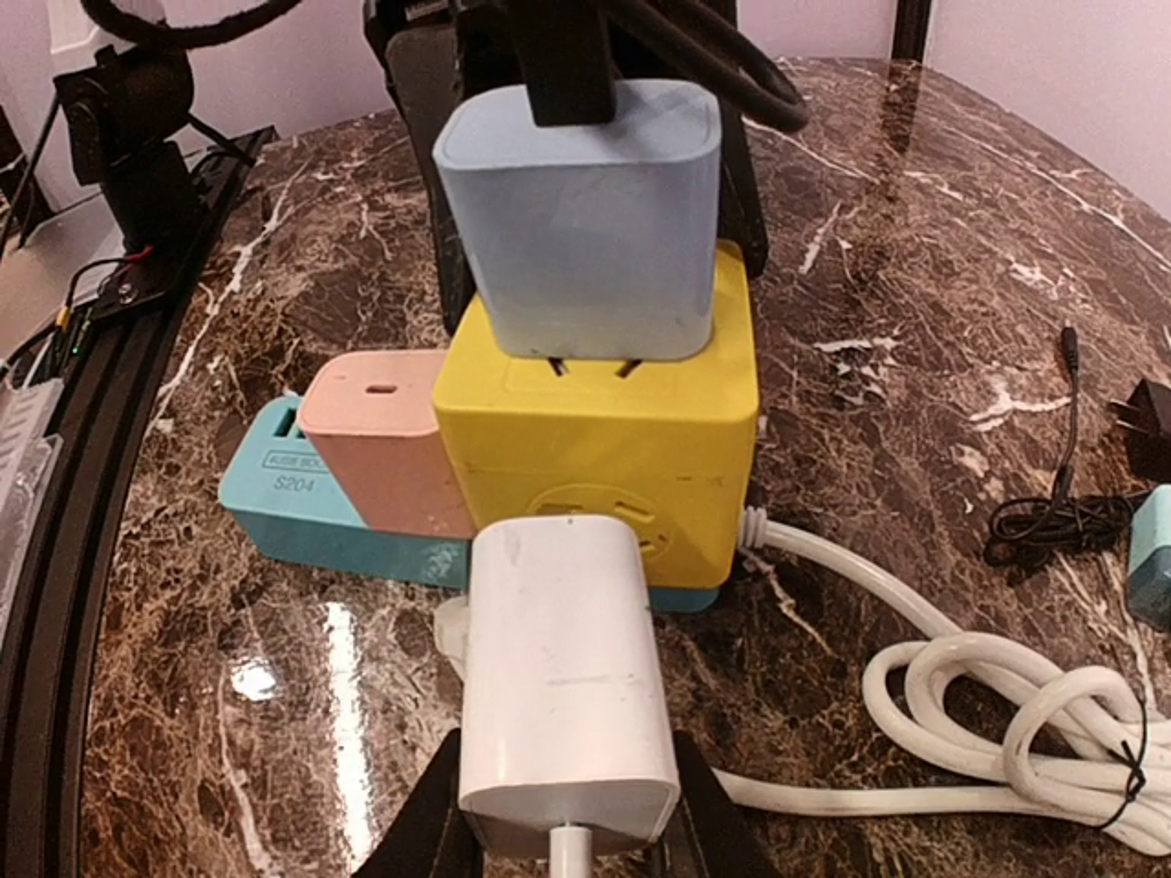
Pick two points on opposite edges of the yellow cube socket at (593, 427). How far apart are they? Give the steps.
True size ≈ 5.7 cm
Endpoints: (445, 443), (758, 411)
Size in the image = sqrt((758 - 445)^2 + (443 - 411)^2) = 315 px
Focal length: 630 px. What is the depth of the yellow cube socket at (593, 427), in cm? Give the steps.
Depth = focal length * true size / size in the image = 630 * 5.7 / 315 = 11.4 cm
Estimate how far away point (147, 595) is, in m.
0.19
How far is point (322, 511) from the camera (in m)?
0.17
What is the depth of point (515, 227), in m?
0.09
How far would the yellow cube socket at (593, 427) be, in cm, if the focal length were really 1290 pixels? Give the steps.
Depth = focal length * true size / size in the image = 1290 * 5.7 / 315 = 23.3 cm
